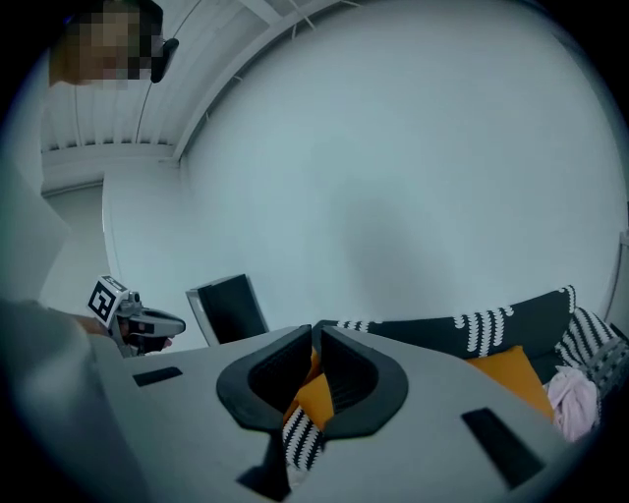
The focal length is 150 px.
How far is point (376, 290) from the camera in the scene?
669 millimetres

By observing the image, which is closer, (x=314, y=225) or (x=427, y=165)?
(x=427, y=165)

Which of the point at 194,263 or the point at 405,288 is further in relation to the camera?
the point at 194,263

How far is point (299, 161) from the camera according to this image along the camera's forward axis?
0.705 meters

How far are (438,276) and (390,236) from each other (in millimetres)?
277

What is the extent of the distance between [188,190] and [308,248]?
5.670 ft

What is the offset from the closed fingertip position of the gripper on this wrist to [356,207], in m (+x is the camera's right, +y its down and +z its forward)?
(0.185, -0.253, 0.528)

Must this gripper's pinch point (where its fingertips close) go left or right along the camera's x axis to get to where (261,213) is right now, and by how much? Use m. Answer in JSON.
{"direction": "left", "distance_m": 0.341}

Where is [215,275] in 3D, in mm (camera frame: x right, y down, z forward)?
(-1071, 247, 1382)

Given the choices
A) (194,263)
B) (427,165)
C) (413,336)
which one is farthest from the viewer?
(194,263)

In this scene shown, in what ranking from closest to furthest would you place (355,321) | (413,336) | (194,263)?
(413,336) < (355,321) < (194,263)

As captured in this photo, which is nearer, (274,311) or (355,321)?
(355,321)

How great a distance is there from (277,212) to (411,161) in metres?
0.720

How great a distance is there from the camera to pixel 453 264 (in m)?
0.482

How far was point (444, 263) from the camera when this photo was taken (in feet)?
1.644

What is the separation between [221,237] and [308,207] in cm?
90.4

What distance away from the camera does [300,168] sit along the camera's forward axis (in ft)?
2.338

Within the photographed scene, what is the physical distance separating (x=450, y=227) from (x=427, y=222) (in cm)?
10.1

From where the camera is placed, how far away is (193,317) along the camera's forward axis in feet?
3.966

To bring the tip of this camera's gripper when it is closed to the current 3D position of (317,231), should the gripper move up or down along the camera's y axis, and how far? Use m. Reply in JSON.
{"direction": "up", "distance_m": 0.161}

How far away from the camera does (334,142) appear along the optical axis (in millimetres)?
602

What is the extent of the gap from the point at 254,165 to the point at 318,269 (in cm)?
79.1

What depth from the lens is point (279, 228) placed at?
0.853 metres

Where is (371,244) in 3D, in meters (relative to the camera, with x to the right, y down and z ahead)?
(0.249, -0.037, 0.638)

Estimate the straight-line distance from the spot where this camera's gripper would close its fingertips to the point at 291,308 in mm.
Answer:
927

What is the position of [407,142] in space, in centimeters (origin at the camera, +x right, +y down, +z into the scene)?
(37.2, -44.9, 46.6)

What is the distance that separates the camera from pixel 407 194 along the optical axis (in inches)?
20.50
